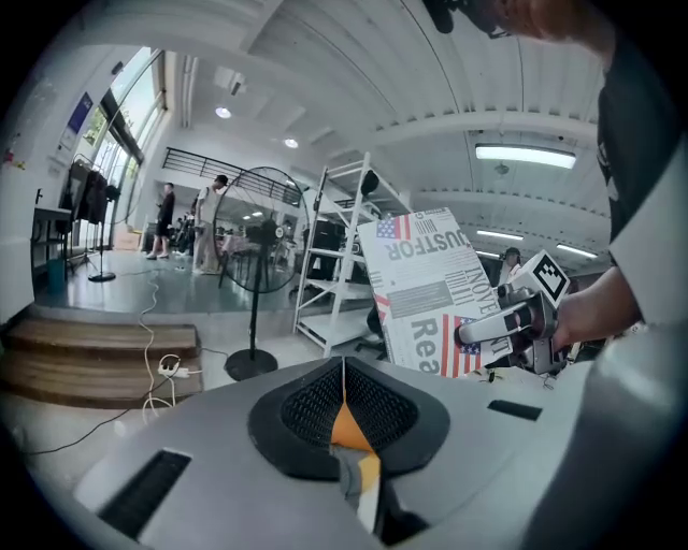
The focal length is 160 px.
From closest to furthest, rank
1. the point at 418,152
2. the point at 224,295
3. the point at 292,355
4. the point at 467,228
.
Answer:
the point at 292,355, the point at 224,295, the point at 418,152, the point at 467,228

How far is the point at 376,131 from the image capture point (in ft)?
5.858

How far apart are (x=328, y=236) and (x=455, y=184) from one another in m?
2.643

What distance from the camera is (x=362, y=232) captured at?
26.0 centimetres

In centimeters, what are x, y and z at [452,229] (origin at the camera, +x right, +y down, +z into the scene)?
(17.7, -7.7, 22.9)

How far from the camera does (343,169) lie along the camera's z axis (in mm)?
1464

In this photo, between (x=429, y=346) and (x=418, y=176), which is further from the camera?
(x=418, y=176)

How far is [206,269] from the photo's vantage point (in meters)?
2.232

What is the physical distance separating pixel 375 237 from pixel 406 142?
8.552ft

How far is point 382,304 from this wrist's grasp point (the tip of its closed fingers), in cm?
11.0

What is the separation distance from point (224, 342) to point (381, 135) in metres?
3.064

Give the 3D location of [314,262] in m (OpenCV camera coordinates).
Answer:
(-0.390, -0.188, 2.165)

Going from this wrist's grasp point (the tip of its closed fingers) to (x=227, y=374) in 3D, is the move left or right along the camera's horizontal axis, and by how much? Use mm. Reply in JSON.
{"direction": "left", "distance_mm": 835}

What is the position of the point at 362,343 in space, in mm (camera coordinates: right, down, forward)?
(219, 749, 1724)

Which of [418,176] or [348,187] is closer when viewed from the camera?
[348,187]

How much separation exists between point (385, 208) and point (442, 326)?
2.226 metres

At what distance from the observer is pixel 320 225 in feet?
6.718

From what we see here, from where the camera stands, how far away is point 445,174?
229.4cm

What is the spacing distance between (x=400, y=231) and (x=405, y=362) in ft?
0.630

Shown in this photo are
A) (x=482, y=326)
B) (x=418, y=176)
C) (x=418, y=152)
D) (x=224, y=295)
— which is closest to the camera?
(x=482, y=326)

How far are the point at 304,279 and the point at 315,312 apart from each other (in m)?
0.501

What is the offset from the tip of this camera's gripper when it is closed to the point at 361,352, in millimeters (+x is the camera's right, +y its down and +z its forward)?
(195, 786, 1558)

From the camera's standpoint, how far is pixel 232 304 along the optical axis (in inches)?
57.62

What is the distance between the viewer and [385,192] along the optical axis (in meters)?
1.665

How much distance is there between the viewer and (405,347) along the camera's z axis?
18.4 centimetres

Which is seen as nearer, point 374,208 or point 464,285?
point 464,285

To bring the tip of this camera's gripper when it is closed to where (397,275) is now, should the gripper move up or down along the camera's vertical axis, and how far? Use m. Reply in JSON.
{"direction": "up", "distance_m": 0.055}
